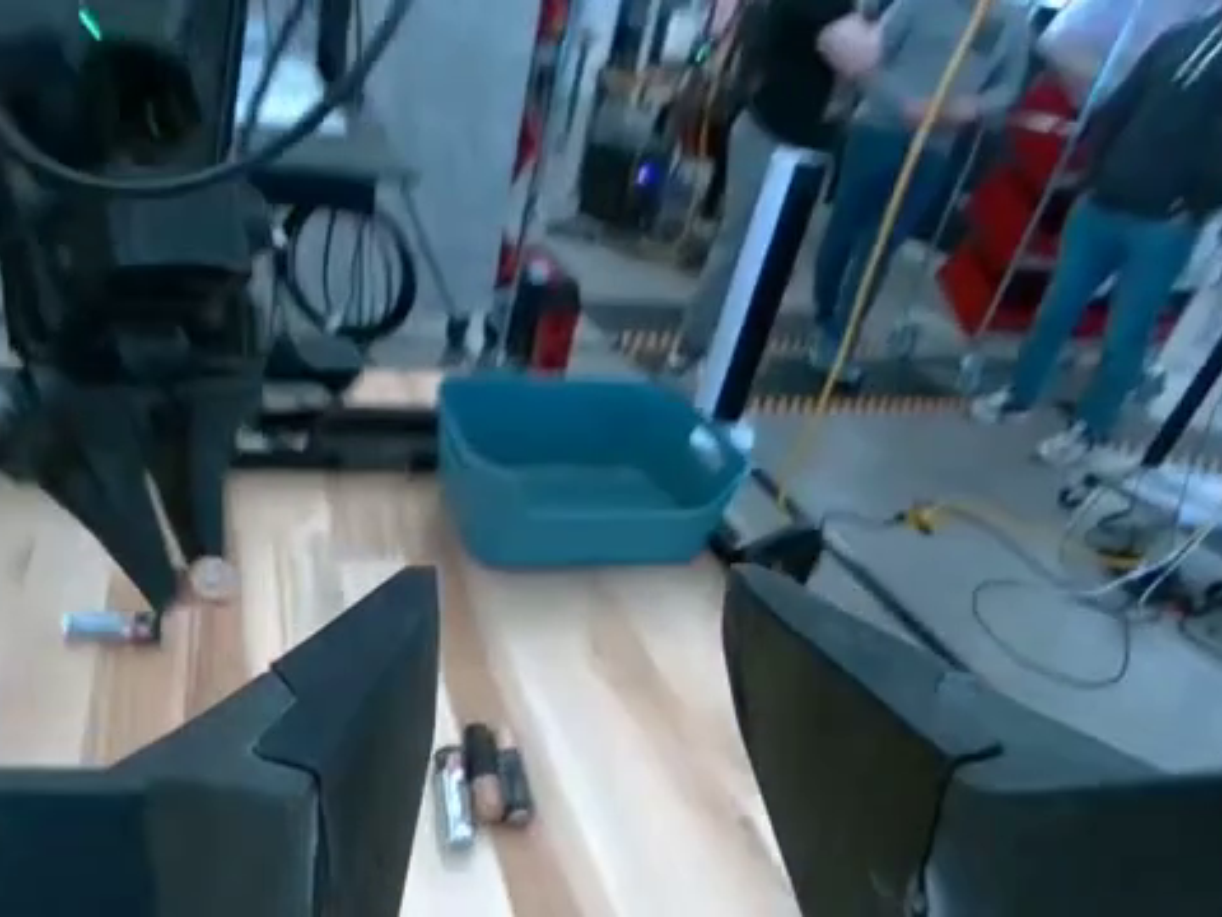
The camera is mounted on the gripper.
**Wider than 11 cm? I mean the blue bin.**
yes

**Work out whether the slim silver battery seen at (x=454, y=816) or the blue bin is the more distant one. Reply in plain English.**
The blue bin, by depth.

